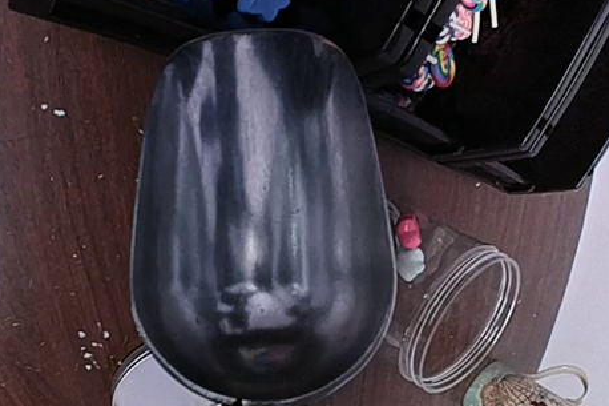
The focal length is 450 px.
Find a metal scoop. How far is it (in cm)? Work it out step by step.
Position in the image: (265, 274)
Edge pixels: (133, 259), (392, 259)
Span in pixels = 392 - 133 = 259 px
Real span ≈ 5.8 cm
Distance from the camera = focal length * real span / span in pixels = 450 * 5.8 / 259 = 10.1 cm
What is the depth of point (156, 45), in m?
0.16
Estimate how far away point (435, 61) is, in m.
0.23
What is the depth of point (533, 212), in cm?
41.0
